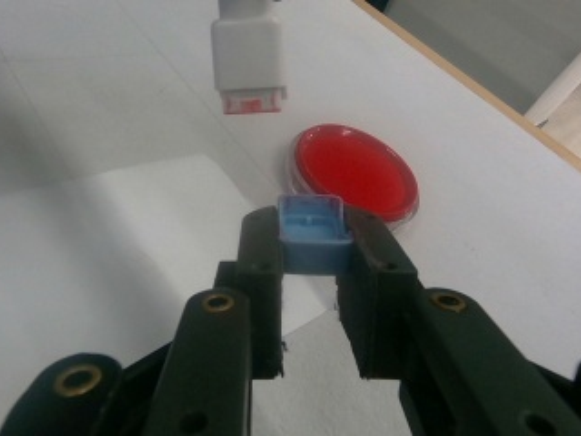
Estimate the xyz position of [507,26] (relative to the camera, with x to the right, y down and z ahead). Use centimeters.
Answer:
(77.1, -68.3, 142.9)

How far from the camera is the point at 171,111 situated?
224 mm

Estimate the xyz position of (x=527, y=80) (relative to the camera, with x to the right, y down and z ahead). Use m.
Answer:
(0.863, -0.500, 1.467)

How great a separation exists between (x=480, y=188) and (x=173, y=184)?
0.215m

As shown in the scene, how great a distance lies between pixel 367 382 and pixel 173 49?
24.0cm

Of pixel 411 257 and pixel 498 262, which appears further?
pixel 498 262

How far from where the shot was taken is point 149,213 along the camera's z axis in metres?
0.173

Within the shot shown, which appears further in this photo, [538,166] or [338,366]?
[538,166]

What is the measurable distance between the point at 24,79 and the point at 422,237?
0.233 m

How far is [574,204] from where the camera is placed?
12.55 inches

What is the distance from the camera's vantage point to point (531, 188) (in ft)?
1.025

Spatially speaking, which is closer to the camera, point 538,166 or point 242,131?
point 242,131

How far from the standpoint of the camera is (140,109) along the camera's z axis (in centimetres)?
21.5

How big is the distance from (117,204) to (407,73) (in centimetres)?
31.1

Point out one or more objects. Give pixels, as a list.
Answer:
- white block (249, 55)
- small blue plastic cap (311, 235)

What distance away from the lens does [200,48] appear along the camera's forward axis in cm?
28.1

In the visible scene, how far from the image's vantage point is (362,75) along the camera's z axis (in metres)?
0.342

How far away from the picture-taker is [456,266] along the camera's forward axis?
0.728 feet
